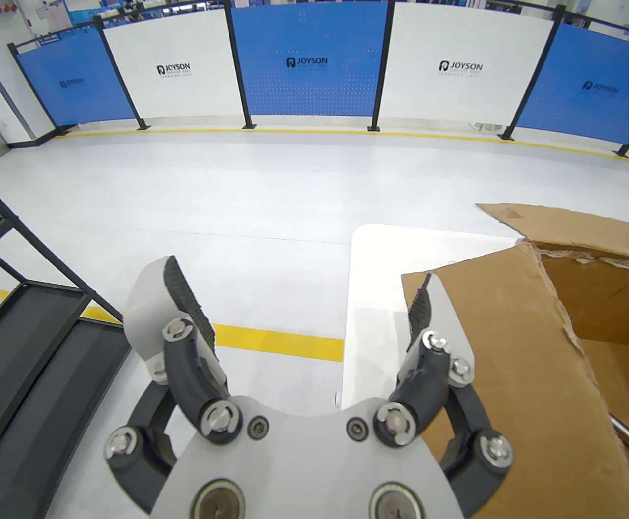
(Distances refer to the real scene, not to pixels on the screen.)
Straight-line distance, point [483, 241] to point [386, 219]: 1.20 m.
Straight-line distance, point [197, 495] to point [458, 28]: 3.18 m.
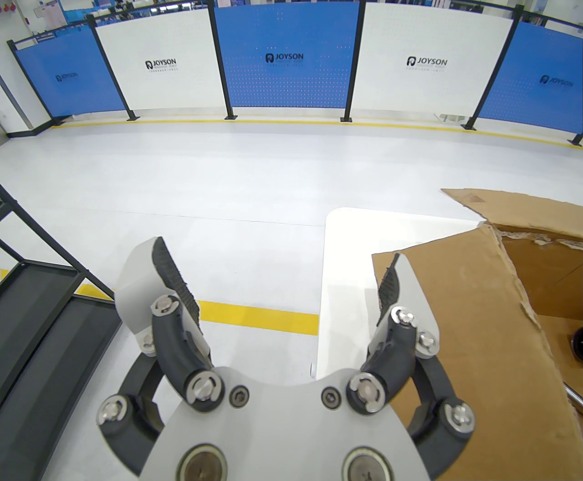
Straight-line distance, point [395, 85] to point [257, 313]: 2.80 m.
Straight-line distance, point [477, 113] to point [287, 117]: 2.25 m.
